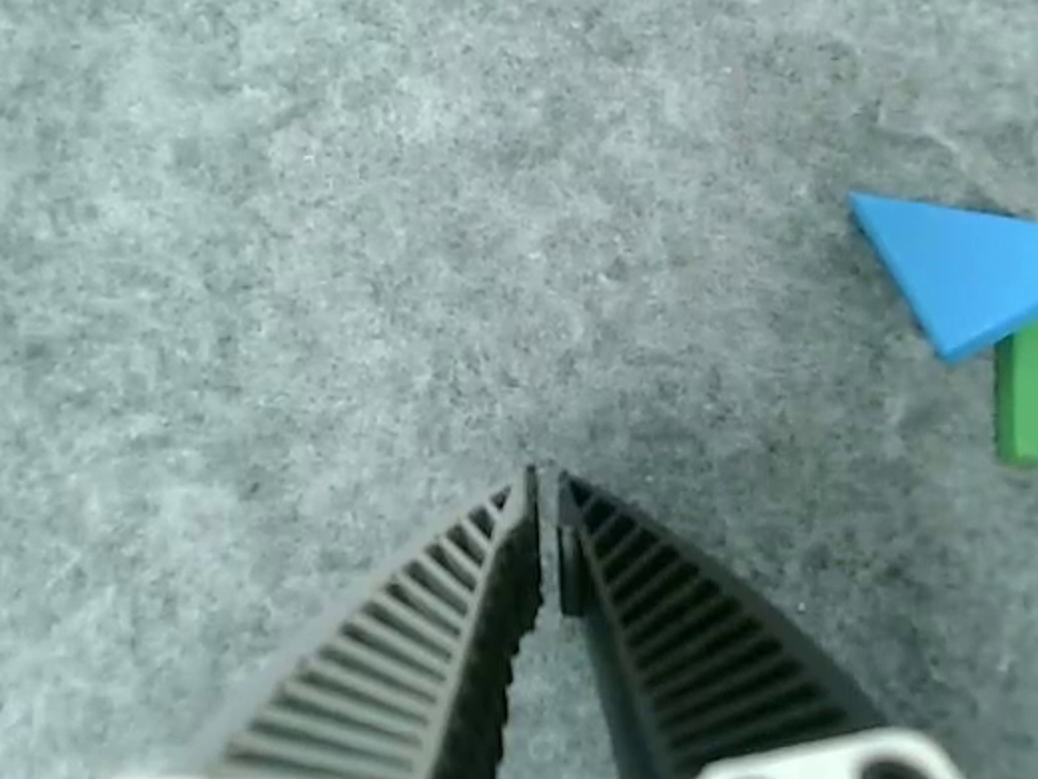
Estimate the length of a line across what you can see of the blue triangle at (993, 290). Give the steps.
Real span ≈ 2.0 cm
Endpoints: (985, 346), (1006, 215)
Span in pixels = √((1006 − 985)² + (346 − 215)²) = 133 px
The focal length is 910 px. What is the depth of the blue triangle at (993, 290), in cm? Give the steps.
Distance = focal length × real span ÷ span in pixels = 910 × 2.0 ÷ 133 = 13.7 cm
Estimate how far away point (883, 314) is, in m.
0.148
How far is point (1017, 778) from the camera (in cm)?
13.4
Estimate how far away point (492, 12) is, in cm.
16.0
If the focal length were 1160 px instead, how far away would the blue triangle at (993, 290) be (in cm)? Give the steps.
Distance = focal length × real span ÷ span in pixels = 1160 × 2.0 ÷ 133 = 17.4 cm
